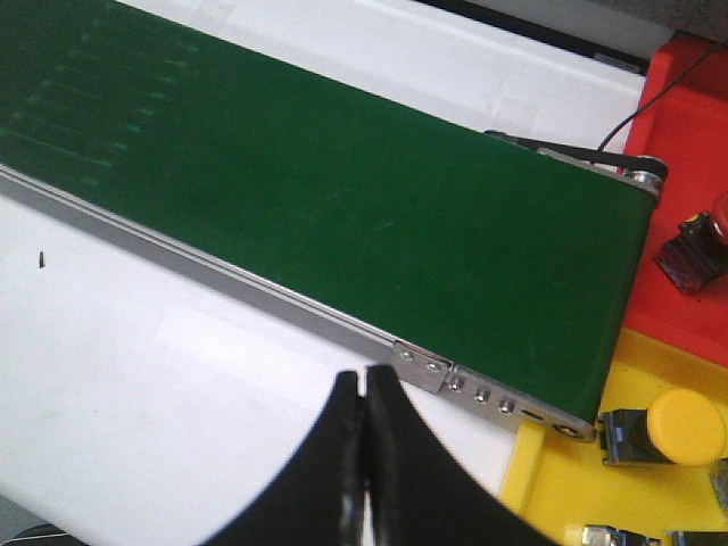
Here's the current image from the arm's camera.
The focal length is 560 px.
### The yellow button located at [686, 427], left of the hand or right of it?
Hmm, right.

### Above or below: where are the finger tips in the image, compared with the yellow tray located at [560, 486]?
In the image, the finger tips are above the yellow tray located at [560, 486].

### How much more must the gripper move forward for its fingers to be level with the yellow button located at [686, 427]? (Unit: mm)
That'd be 129 millimetres.

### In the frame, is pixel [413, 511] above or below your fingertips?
Pixel [413, 511] appears below the fingertips in the frame.

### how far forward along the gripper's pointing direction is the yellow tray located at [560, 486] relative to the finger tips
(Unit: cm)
Still 16.7 centimetres.

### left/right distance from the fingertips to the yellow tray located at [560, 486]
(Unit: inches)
That's 4.6 inches right.

